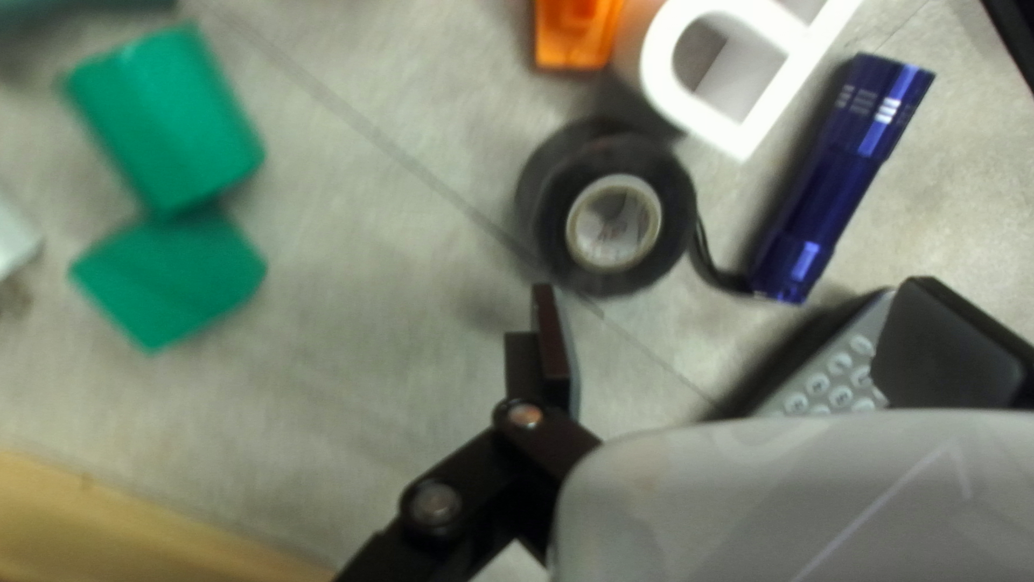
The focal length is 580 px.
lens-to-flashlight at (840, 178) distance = 203 millimeters.
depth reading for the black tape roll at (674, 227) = 196 millimeters.
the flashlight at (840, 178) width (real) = 24 millimeters.
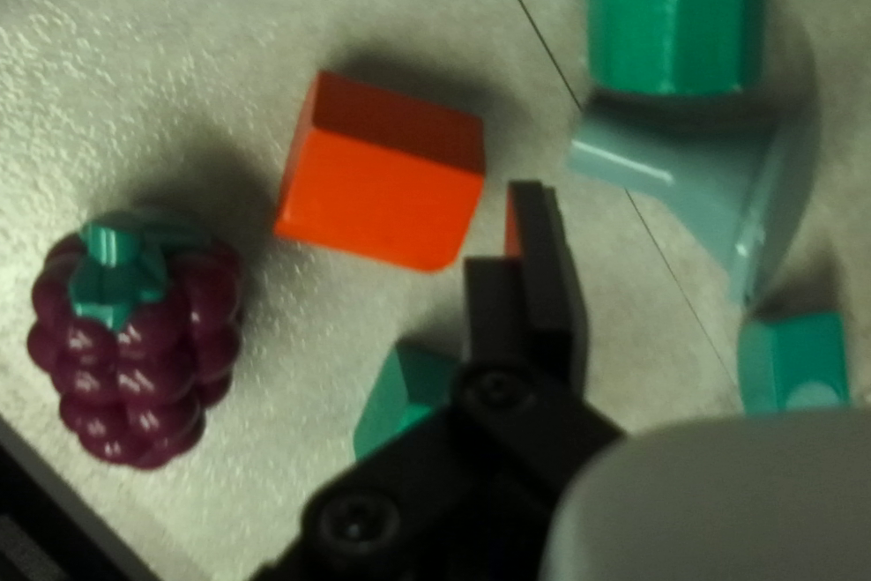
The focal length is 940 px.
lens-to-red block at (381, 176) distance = 203 millimeters.
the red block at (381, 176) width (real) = 43 millimeters.
